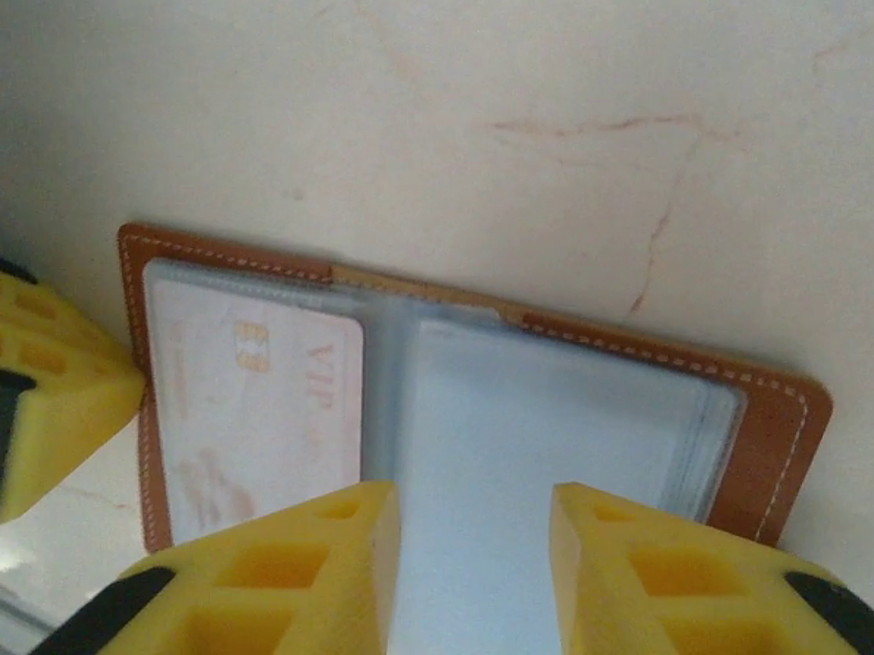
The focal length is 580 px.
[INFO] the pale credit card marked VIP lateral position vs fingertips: left 5 cm
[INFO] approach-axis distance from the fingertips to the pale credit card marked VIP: 4 cm
